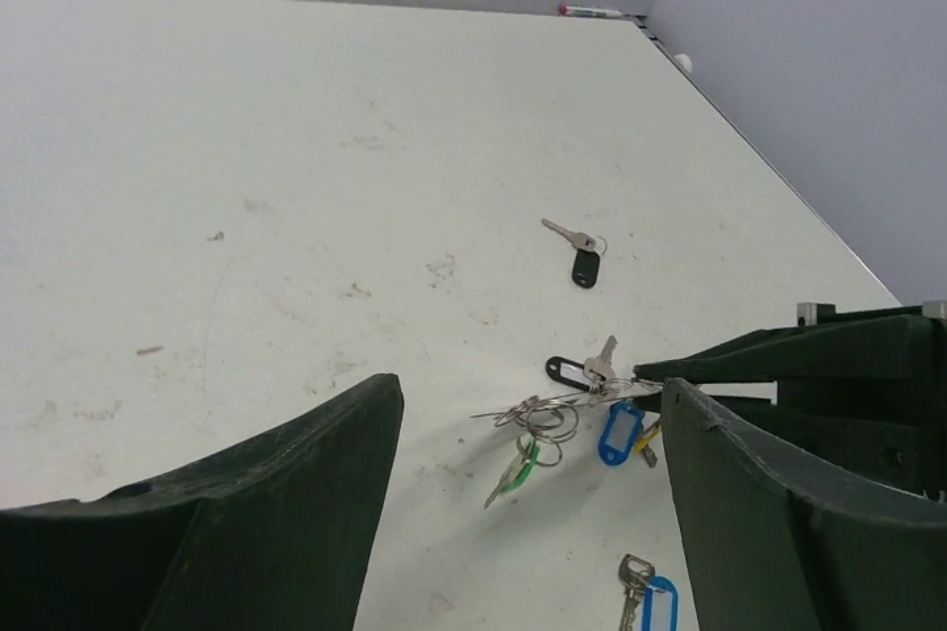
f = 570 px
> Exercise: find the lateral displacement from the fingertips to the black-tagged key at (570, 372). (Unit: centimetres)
1.9 cm to the right
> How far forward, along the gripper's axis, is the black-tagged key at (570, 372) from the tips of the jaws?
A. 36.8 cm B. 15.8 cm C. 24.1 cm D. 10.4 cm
B. 15.8 cm
